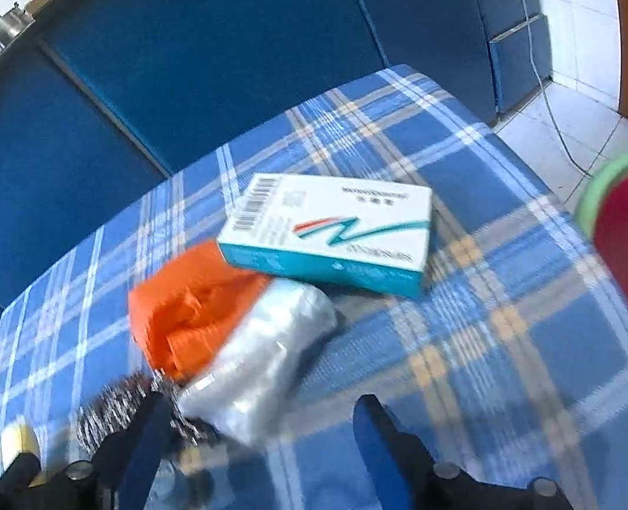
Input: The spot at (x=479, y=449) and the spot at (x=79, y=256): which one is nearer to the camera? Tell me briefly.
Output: the spot at (x=479, y=449)
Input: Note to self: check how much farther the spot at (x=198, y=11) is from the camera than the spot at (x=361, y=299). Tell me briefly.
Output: 25.6 cm.
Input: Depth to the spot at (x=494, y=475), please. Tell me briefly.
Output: 9.5 cm.
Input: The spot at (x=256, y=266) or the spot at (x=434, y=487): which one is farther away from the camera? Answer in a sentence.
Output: The more distant is the spot at (x=256, y=266).
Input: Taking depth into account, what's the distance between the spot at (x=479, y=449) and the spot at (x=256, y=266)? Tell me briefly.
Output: roughly 11.9 cm
